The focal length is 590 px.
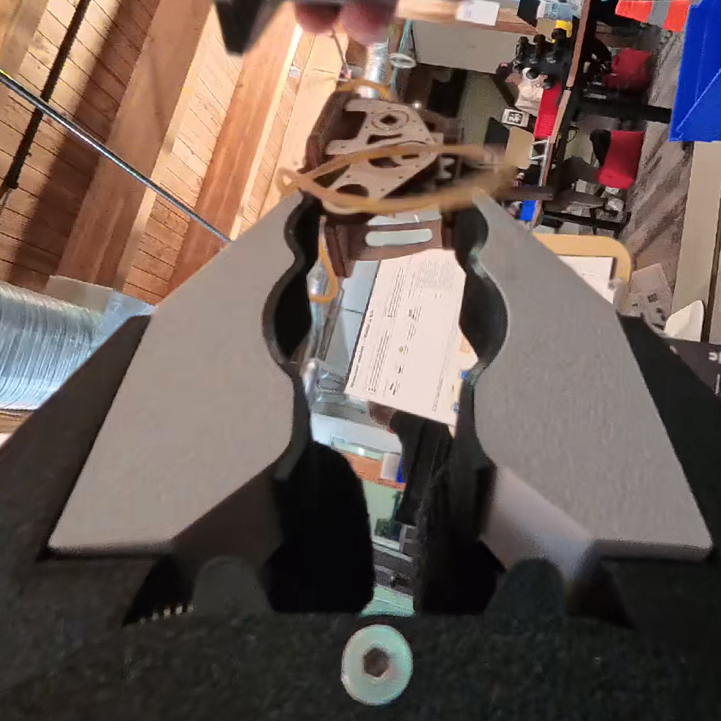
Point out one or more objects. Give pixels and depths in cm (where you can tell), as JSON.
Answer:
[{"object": "wooden model", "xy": [385, 155], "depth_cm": 13.0}, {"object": "yellow rubber band", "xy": [354, 200]}]

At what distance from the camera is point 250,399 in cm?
8.3

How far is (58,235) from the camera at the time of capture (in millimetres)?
3476

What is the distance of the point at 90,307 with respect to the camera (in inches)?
107.58

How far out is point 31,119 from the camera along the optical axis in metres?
3.004

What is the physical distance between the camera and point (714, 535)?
0.066 meters

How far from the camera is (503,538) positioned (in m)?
0.076

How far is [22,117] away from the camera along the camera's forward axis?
295.9 centimetres

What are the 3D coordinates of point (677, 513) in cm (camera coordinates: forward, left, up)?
(6.9, -3.6, -1.6)

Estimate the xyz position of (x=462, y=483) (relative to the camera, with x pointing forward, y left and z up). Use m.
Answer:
(0.081, -0.014, -0.015)

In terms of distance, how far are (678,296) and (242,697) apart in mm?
1001

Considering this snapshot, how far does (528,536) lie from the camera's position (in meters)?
0.072
